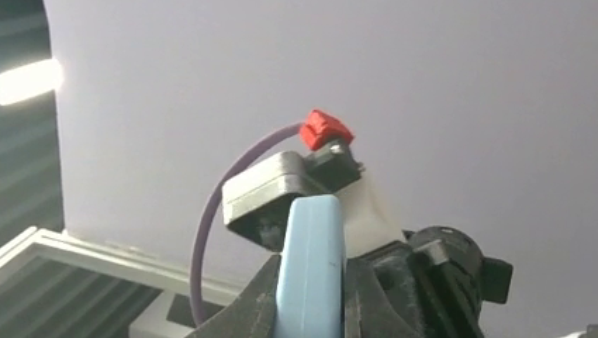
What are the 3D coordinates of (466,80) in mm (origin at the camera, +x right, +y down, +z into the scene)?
(190, -99, 682)

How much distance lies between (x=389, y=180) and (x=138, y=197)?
38.3 centimetres

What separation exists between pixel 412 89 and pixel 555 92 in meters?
0.158

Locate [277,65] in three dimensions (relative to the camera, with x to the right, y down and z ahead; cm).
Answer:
(-2.4, -12.5, 75.4)

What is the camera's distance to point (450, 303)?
0.259m

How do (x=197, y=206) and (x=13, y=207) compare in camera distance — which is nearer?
(x=197, y=206)

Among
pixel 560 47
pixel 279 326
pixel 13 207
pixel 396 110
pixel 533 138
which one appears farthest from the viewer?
pixel 13 207

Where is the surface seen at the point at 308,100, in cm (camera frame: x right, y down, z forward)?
(1.4, -8.4, 76.0)

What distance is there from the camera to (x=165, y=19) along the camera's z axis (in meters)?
0.783

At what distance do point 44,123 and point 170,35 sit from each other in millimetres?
2365

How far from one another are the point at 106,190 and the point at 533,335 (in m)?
0.650

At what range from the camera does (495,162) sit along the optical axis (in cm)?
70.9

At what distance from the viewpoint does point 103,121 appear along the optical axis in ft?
2.906

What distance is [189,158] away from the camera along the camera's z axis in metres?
0.859

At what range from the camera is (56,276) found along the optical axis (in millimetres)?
3264

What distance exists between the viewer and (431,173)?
74.5cm

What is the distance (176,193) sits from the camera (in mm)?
893

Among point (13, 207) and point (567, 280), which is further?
point (13, 207)

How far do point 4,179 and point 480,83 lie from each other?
258.3 cm

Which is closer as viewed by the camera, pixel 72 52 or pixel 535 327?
pixel 535 327

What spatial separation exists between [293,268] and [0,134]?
9.472 feet

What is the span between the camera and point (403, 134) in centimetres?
73.6

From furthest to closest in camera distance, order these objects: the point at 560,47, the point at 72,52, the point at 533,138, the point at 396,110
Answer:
the point at 72,52 > the point at 396,110 > the point at 533,138 > the point at 560,47
